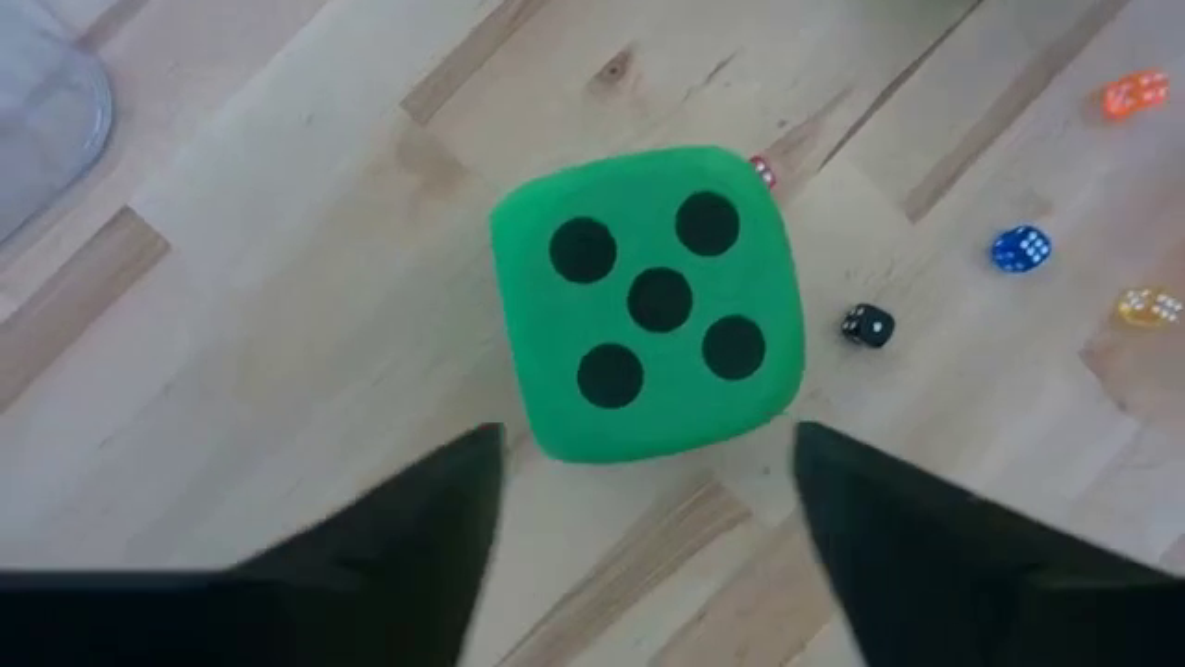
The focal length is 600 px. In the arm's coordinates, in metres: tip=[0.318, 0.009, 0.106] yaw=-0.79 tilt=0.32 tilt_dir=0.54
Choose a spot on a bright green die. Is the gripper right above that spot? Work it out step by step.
Bright green die: at (647, 304)
Going straight down, the gripper lands at: (624, 407)
Gap right in the image ≈ 0.005 m
Gap up in the image ≈ 0.026 m
Image right, in the arm's axes = (cos(yaw), sin(yaw)) = (cos(-0.79), sin(-0.79)) = (0.704, -0.710)
Image up, in the arm's axes = (-sin(yaw), cos(yaw)) = (0.710, 0.704)
Move = gap right × image right + gap up × image up = 0.005 × (0.704, -0.710) + 0.026 × (0.710, 0.704) = (0.022, 0.015) m
Target = tip + move = (0.318, 0.009) + (0.022, 0.015) = (0.340, 0.024) m
Distance to move = √(0.022² + 0.015²) = 0.027 m
Lined up (within 0.02 m)? 0.027 ≥ 0.02, so no
